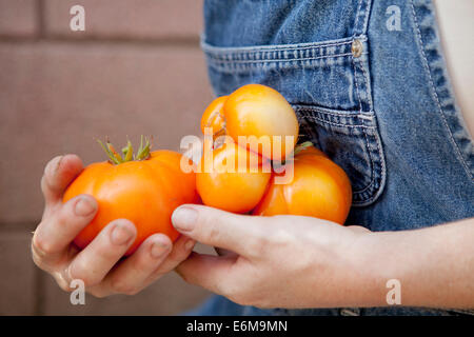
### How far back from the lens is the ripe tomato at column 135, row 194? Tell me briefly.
It's roughly 45.8 cm from the lens.

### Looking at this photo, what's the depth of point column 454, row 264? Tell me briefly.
43.4 cm from the camera.

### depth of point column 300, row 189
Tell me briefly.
45.5 cm.

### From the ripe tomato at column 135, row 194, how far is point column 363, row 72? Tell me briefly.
I'd say 18.5 cm.

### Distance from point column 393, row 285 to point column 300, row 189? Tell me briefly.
That's roughly 8.9 cm.

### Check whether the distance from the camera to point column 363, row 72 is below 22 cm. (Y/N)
N.

